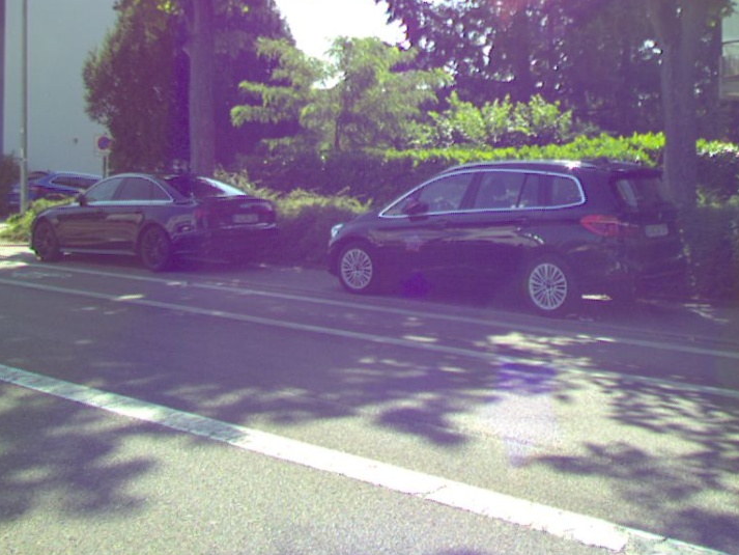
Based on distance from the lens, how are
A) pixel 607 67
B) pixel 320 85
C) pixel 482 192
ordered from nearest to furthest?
pixel 482 192 < pixel 320 85 < pixel 607 67

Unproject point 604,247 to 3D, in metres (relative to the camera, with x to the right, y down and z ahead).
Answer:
(2.40, -0.31, 10.52)

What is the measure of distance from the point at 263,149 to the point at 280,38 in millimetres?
4069

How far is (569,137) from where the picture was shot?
25431 mm

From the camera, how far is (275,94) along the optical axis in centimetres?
2322

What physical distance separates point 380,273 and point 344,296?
23.8 inches

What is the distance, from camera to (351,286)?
12.7 metres

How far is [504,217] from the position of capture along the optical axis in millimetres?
11016

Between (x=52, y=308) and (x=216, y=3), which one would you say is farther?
(x=216, y=3)

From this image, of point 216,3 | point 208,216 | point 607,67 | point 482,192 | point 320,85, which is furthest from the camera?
point 607,67

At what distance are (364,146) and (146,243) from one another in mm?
9489

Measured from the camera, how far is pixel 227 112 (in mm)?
25421

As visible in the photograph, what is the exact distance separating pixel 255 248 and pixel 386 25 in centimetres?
2191

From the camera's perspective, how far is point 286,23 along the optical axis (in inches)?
1068

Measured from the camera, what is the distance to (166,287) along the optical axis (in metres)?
13.6

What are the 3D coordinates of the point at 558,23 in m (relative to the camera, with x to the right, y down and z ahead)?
(6.79, -8.82, 36.12)

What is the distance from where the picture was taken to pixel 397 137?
82.7ft

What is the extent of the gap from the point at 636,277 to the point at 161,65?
17.2 metres

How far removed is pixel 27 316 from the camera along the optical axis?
10245 mm

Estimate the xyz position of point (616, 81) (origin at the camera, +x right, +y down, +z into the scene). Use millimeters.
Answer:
(8609, -6607, 35226)

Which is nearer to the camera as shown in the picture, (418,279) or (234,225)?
(418,279)

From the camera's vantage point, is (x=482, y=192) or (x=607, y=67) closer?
(x=482, y=192)

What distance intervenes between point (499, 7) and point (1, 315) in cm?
2631
